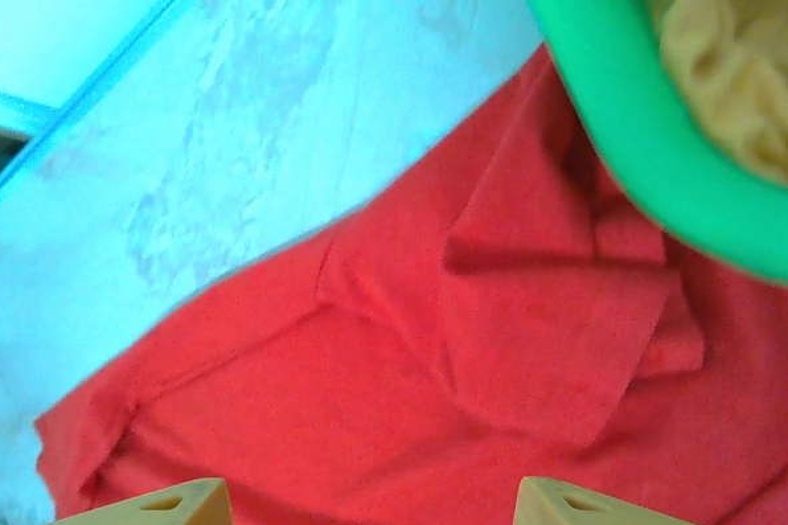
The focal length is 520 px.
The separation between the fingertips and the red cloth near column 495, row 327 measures 11.9 centimetres.
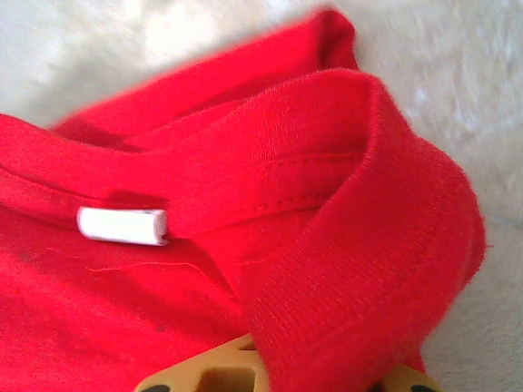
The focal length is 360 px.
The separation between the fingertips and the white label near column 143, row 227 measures 5.4 centimetres.
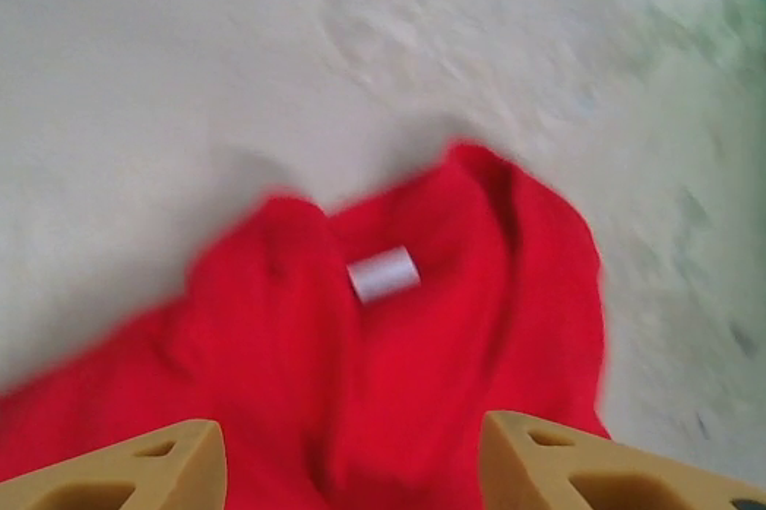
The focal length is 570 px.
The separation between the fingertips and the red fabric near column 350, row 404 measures 11.3 centimetres.
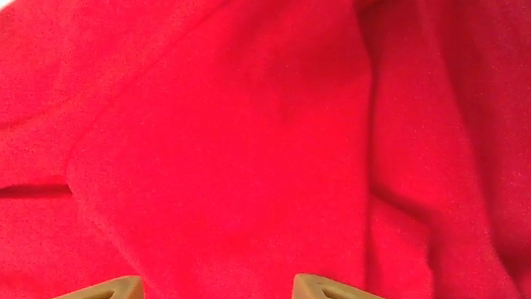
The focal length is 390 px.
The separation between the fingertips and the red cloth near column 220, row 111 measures 10.6 centimetres.
